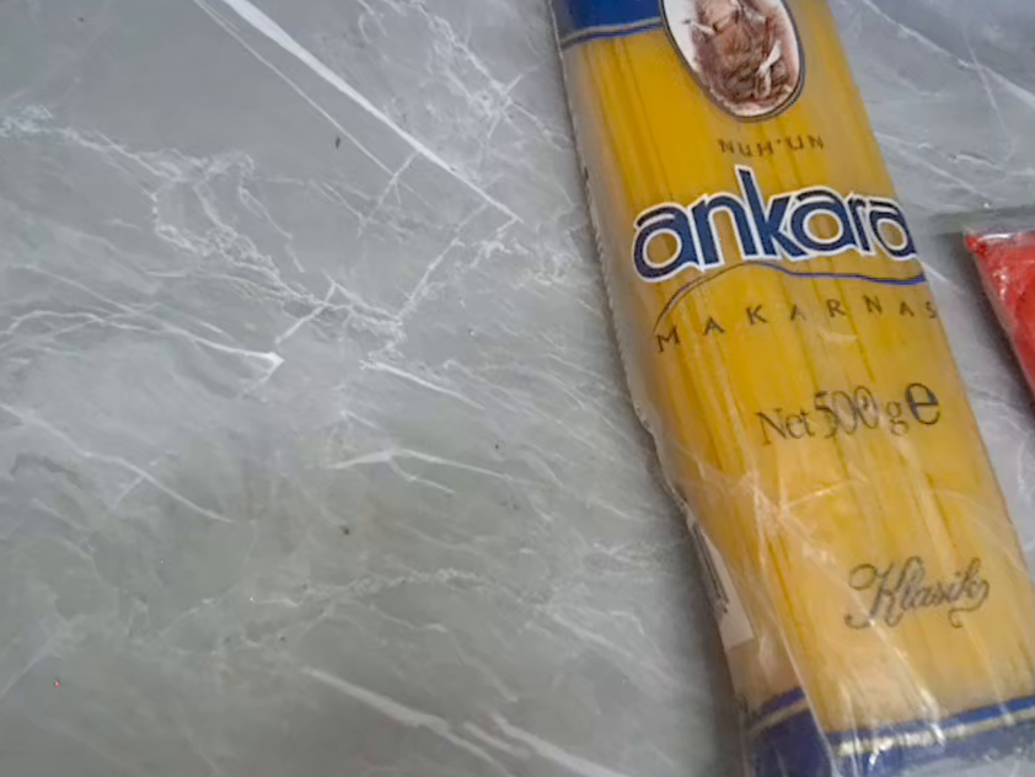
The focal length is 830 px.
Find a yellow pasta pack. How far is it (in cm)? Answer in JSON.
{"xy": [794, 381], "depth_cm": 17.6}
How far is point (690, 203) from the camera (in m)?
0.189
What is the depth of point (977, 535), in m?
0.172
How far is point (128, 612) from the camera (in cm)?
17.2
